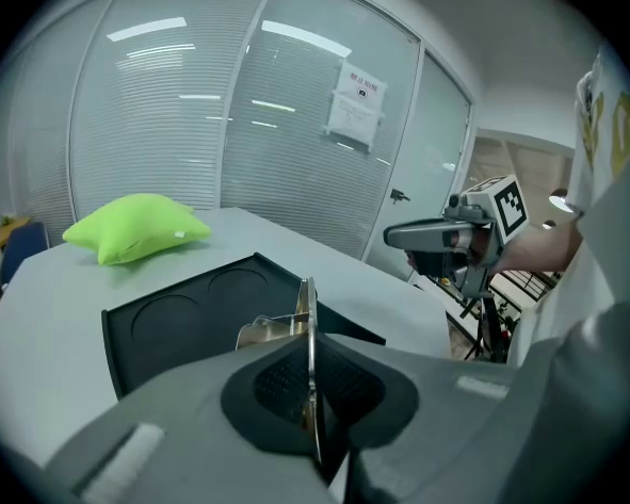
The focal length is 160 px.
Compare the depth of point (x=344, y=202) and the point at (x=175, y=326); which is closer to the camera? Answer in a sentence. The nearer one is the point at (x=175, y=326).
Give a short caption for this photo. Gripper working over a tabletop tray
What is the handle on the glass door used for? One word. Opening
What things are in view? A green pillow, a black tray, a white table, a metallic object in the gripper, another handheld device with a marker cube, glass partitions and a posted sign.
